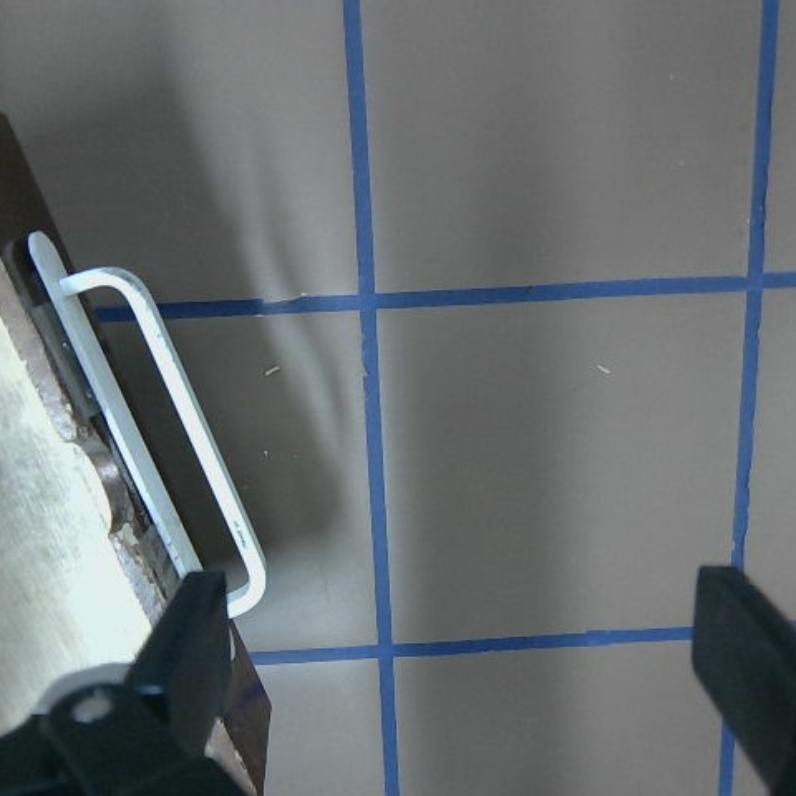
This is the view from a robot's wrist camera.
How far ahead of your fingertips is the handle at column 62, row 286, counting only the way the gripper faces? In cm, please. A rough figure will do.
The forward offset of the handle at column 62, row 286 from the gripper's fingertips along the gripper's pointing direction is 16 cm.
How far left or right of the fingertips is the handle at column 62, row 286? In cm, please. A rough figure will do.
With respect to the gripper tips, the lateral displacement of the handle at column 62, row 286 is 15 cm to the left.
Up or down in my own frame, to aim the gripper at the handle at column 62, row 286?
To aim directly at the handle at column 62, row 286, the end effector must shift, in its own frame, up.
